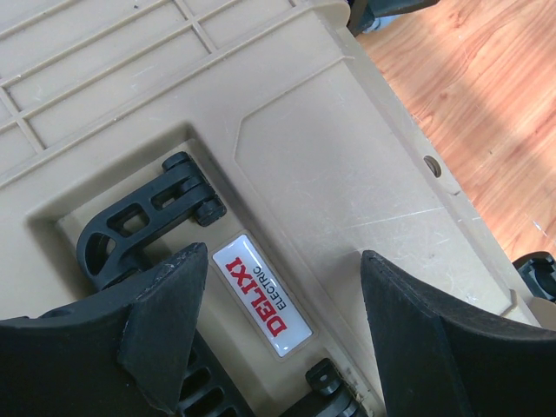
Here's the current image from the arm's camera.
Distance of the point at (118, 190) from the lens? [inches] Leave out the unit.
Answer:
5.8
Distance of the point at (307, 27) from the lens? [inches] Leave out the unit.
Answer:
6.1
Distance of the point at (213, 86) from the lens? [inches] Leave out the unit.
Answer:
5.7
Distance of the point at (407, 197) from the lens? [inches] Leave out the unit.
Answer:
6.1
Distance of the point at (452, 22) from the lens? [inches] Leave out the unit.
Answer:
16.5
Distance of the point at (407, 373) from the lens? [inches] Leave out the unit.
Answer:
3.5
